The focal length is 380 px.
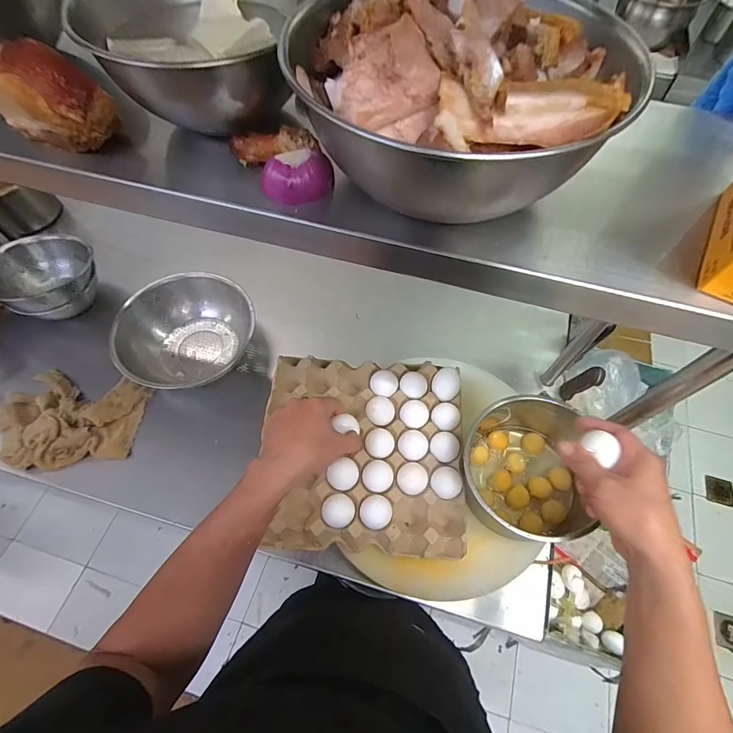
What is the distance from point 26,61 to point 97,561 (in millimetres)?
1649

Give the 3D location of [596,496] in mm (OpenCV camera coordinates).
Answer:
(220, 125, 348)

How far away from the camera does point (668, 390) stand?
364mm

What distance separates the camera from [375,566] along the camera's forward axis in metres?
0.487

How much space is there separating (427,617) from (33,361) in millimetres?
972

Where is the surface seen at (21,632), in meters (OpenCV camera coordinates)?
(-1.167, 0.910, 1.296)

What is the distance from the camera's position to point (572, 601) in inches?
31.45

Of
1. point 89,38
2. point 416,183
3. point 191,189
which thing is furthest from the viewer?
point 191,189

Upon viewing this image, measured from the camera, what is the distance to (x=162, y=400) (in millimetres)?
739

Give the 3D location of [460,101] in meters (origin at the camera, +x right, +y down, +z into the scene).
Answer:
(0.049, -0.134, 0.202)

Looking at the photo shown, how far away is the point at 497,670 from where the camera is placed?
3.864ft

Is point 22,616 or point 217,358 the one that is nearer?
point 217,358

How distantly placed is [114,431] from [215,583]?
0.468 meters

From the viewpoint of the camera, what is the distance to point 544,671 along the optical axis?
1126 mm

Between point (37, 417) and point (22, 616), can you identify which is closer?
point (37, 417)

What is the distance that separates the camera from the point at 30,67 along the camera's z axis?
0.291 metres

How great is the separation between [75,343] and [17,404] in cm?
25.2

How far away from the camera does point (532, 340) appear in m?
0.806

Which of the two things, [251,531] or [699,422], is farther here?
[699,422]

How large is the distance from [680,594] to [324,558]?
0.447m

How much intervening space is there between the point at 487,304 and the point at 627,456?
20.50 inches

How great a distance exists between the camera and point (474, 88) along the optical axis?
19.9 centimetres

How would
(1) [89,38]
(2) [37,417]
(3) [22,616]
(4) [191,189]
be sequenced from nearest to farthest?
(1) [89,38] < (4) [191,189] < (2) [37,417] < (3) [22,616]
